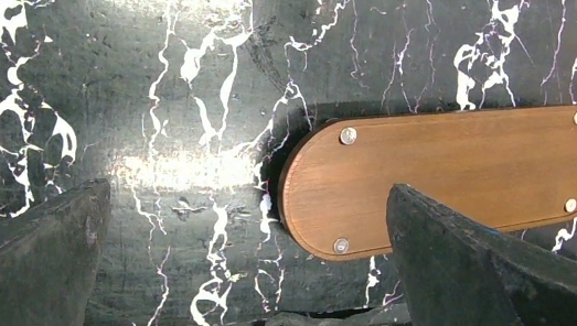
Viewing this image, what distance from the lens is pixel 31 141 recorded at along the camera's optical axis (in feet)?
0.888

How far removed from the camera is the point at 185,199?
12.47 inches

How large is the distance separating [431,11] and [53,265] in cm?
33.0

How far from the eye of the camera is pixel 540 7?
400 millimetres

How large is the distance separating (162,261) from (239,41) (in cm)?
15.6

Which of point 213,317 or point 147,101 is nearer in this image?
point 147,101

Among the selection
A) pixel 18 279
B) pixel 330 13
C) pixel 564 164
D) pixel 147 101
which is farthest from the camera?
pixel 564 164

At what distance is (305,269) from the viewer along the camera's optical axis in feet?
1.200

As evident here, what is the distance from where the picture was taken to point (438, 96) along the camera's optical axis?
37.9 centimetres

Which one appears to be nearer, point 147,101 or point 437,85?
point 147,101

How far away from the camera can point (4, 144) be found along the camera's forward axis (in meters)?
0.265

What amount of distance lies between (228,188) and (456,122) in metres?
0.173

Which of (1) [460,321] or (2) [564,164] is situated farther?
(2) [564,164]

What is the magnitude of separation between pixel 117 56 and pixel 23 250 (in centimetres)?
21.0

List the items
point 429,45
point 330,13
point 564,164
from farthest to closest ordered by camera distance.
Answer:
point 564,164 → point 429,45 → point 330,13

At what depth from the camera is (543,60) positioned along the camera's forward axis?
41.4cm

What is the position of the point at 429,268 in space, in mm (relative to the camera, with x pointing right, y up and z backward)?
(34, -25, -120)

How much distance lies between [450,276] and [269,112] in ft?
0.758

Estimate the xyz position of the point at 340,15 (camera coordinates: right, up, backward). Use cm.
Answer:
(3.6, 10.3, -33.1)

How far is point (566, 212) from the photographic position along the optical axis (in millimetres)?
425

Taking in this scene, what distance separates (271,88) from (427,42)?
0.130m

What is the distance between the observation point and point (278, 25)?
0.315 m

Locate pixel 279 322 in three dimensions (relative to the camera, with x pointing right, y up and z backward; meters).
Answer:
(-0.007, -0.120, -0.368)
